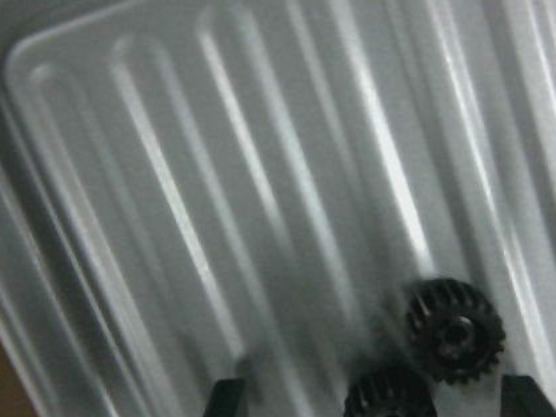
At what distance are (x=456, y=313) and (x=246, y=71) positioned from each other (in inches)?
2.78

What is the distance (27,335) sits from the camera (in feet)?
0.478

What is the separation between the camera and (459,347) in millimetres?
139

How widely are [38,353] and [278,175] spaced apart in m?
0.068

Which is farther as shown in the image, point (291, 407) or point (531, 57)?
point (291, 407)

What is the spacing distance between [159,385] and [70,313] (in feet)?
0.091

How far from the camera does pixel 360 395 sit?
0.481 ft

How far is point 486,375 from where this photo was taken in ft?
0.489

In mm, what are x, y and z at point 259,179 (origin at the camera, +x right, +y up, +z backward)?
(-4, 7, -141)

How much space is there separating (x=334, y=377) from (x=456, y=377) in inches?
1.19

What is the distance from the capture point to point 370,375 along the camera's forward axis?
0.148 metres

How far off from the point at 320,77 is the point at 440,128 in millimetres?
29

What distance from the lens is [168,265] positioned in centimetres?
14.8

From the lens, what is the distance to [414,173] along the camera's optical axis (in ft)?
0.452

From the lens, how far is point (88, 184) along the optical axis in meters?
0.144

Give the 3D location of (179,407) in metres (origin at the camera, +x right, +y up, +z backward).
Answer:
(-0.024, -0.049, -0.157)

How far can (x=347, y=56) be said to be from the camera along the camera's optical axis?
13.2 centimetres

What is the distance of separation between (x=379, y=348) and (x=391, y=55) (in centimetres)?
6.9

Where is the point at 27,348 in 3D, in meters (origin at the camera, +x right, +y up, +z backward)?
(-0.056, -0.031, -0.146)
